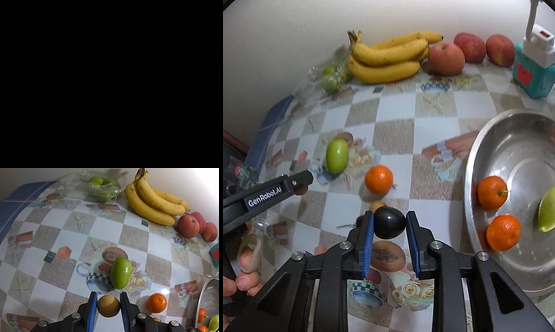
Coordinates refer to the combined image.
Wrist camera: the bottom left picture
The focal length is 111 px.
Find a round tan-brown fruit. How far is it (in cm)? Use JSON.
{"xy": [108, 308], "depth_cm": 10.6}
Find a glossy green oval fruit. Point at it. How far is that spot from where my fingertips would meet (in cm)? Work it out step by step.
Where the fingertips would meet: at (107, 294), depth ~ 13.1 cm
Glossy green oval fruit: at (121, 272), depth ~ 17.5 cm
Ahead = object depth - fingertip depth = 17.5 - 13.1 = 4.4 cm
Right of the fingertips ~ 2.3 cm
Down from the fingertips ~ -2.4 cm
Distance = sqrt(ahead**2 + right**2 + down**2) = sqrt(4.4**2 + 2.3**2 + (-2.4)**2) = 5.5 cm
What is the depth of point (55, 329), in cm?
6.6
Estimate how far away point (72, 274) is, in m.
0.20
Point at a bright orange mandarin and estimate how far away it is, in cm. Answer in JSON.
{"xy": [156, 302], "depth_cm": 16.5}
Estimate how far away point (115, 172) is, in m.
0.28
